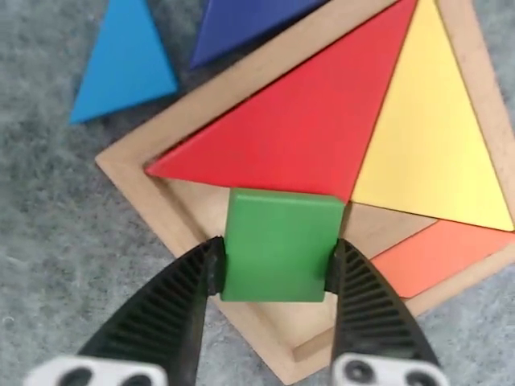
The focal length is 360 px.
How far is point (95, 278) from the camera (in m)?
0.138
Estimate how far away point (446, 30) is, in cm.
11.8
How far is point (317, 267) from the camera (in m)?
0.129
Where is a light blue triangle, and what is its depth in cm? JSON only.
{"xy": [121, 65], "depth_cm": 10.8}
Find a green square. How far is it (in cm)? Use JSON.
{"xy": [282, 234], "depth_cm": 12.2}
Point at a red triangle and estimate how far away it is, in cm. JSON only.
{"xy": [290, 128], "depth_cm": 12.0}
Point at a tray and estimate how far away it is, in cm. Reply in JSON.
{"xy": [273, 350], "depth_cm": 15.4}
